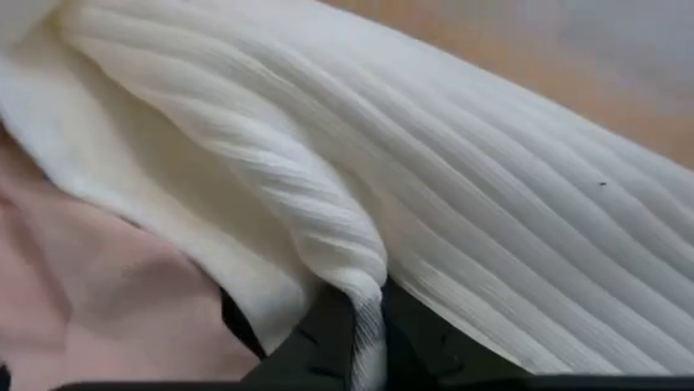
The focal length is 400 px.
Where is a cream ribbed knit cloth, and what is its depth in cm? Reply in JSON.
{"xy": [543, 224], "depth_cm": 8.9}
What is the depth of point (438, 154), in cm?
9.1
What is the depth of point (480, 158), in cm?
8.9
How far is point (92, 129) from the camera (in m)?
0.11
